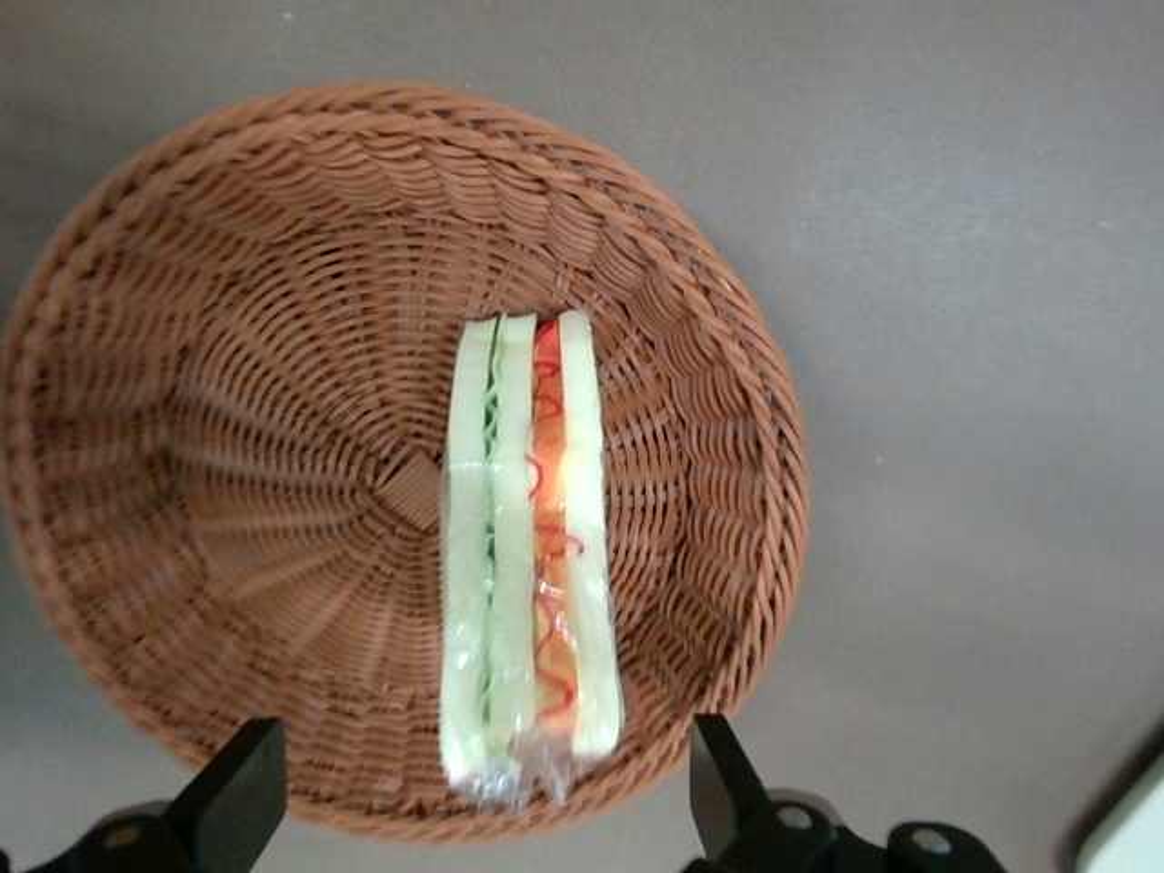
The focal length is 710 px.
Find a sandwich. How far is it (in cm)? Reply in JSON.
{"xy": [528, 555], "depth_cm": 20.0}
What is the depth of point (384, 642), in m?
0.30
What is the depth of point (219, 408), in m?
0.27
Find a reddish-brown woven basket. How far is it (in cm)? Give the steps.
Location: (217, 366)
Edge pixels: (32, 280), (777, 640)
Apparent span = √((777 - 32)² + (640 - 280)²) = 827 px
Real span ≈ 28.1 cm
Depth = focal length · real span / apparent span = 710 · 28.1 / 827 = 24.1 cm
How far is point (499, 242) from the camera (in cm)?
25.1
